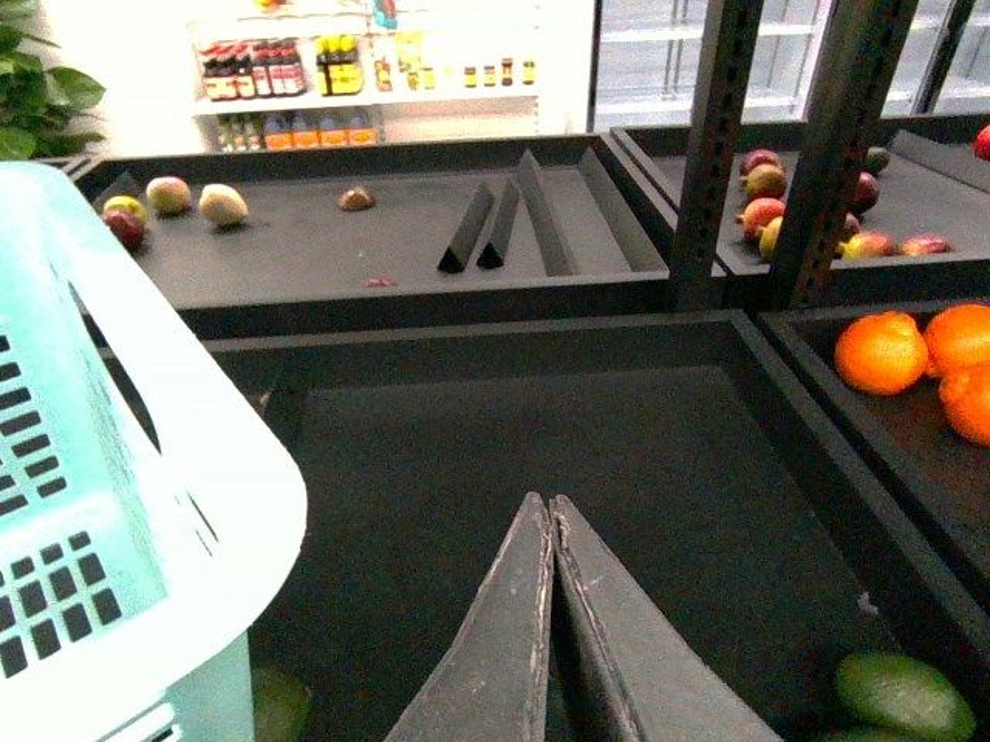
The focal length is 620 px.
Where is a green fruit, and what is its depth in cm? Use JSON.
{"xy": [905, 693], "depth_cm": 41.9}
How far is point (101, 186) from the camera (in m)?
1.355
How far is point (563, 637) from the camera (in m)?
0.088
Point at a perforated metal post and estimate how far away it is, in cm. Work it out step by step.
Pixel: (713, 139)
Endpoints: (688, 149), (732, 157)
Size in pixels = √((732 − 688)² + (157 − 149)²) = 45 px
Real size ≈ 5.1 cm
Distance = focal length × real size / size in pixels = 620 × 5.1 / 45 = 70.3 cm
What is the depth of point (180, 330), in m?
0.192
